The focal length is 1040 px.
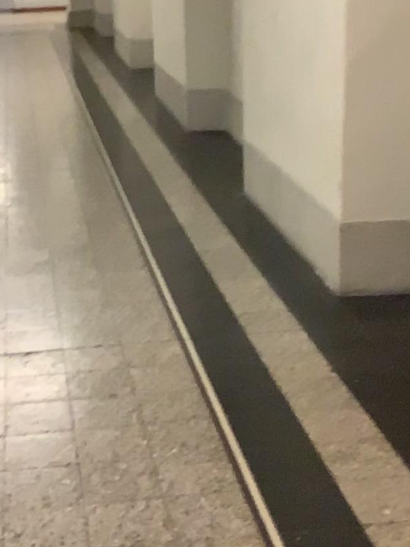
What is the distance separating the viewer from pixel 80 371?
339cm

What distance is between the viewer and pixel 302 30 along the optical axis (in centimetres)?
428

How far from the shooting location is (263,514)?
2581mm

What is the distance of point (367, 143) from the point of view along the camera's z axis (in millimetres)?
3855

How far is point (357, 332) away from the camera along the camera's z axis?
12.2 ft

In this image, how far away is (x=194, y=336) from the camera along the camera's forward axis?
3668 millimetres

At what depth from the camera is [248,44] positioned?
193 inches

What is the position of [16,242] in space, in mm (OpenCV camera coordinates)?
(-842, -135, 4621)

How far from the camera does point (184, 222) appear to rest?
4817 millimetres

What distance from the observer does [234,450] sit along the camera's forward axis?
289 cm
